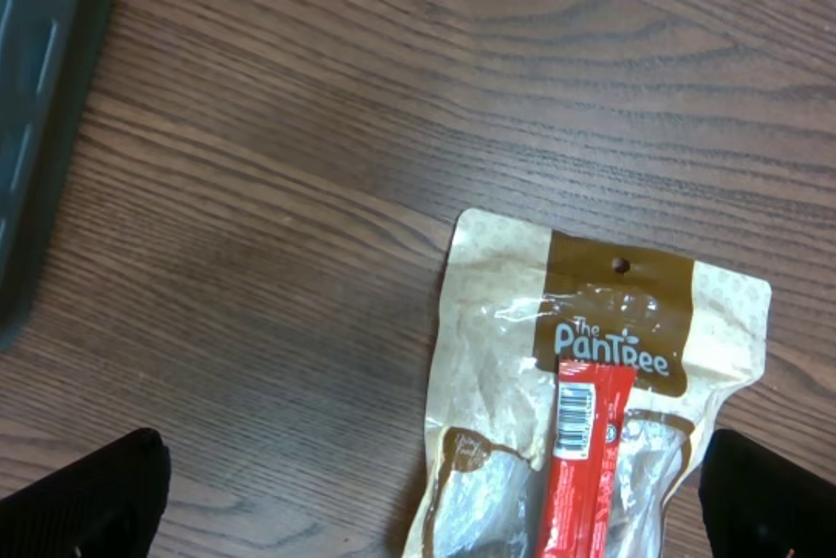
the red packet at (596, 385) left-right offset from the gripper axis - right 7.3cm
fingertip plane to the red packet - 10.1cm
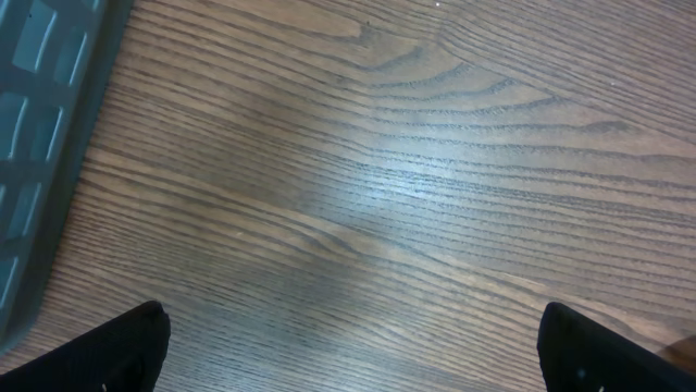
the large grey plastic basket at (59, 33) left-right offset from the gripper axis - left 12.0cm
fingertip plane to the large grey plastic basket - 8.9cm
